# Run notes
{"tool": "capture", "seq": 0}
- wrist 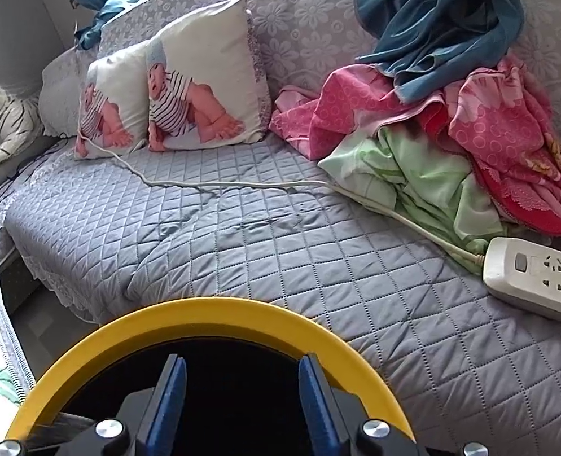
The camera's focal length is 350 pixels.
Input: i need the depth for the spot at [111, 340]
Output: about 22.0 centimetres
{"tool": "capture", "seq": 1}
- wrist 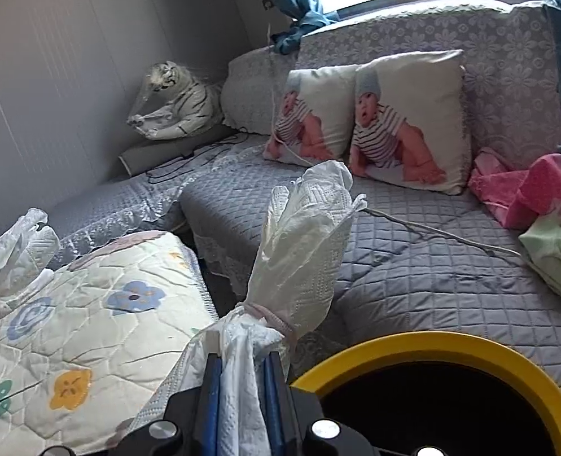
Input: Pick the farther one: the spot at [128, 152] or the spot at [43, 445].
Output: the spot at [128, 152]
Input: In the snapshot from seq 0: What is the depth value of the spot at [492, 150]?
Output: about 34.0 centimetres
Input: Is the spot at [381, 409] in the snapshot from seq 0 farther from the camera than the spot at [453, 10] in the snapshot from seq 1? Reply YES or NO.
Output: NO
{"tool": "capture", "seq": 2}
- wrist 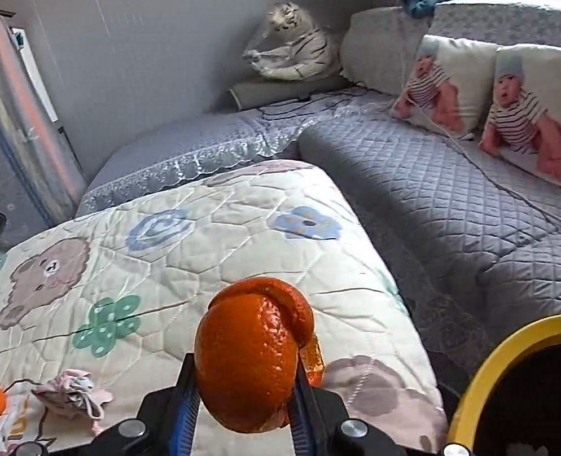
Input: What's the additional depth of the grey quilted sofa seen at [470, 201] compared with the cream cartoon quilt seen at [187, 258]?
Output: about 22.4 centimetres
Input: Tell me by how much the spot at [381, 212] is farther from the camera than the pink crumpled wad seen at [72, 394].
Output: about 54.9 centimetres
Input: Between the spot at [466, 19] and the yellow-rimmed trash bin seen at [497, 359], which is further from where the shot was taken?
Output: the spot at [466, 19]
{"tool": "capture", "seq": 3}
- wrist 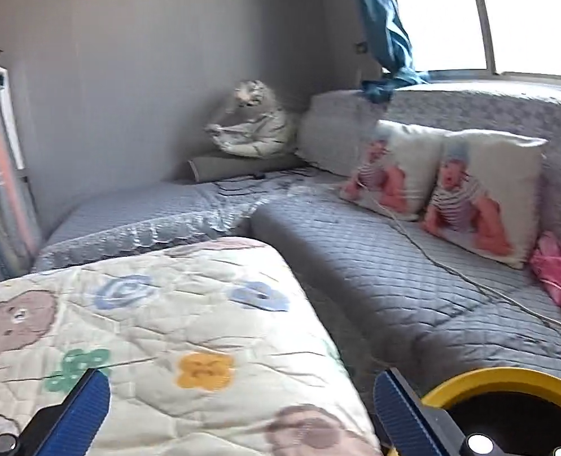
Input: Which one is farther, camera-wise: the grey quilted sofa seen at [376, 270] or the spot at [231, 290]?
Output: the grey quilted sofa seen at [376, 270]
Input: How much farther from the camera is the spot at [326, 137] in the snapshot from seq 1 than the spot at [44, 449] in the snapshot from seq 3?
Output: 105.6 centimetres
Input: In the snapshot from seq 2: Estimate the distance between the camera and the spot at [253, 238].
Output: about 40.9 centimetres
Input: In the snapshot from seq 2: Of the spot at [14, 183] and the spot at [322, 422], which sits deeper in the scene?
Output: the spot at [14, 183]
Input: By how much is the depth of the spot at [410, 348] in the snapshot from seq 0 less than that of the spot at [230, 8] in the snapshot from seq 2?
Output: 164.4 centimetres
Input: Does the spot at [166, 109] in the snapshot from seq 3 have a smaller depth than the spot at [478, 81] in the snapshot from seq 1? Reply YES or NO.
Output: NO
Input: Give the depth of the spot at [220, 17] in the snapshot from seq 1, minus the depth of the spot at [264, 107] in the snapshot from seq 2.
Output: 31.4 centimetres
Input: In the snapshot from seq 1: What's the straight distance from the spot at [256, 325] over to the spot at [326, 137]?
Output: about 105.7 centimetres
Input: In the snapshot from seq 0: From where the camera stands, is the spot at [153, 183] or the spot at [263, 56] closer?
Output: the spot at [153, 183]
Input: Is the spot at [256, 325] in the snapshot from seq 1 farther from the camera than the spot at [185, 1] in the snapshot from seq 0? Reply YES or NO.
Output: NO
